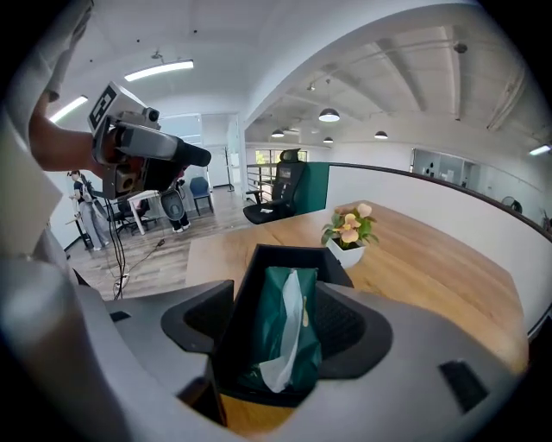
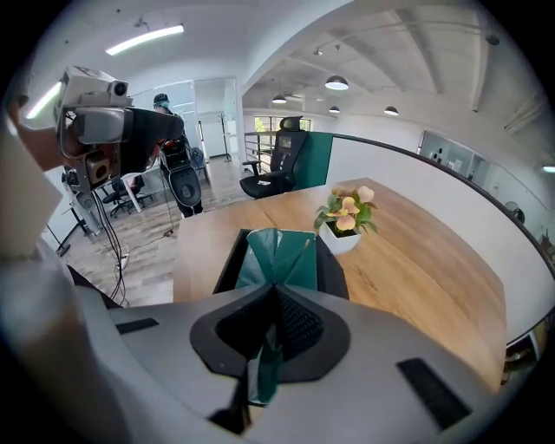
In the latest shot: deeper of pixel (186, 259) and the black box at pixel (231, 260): pixel (186, 259)
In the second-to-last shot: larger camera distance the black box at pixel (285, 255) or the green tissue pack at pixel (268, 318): the black box
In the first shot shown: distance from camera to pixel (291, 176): 1.49 m
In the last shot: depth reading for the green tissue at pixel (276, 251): 0.13 m
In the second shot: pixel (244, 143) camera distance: 3.10 m
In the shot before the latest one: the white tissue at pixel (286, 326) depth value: 0.10 m
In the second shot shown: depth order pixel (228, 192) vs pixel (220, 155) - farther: pixel (220, 155)
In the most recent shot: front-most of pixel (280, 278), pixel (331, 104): pixel (280, 278)
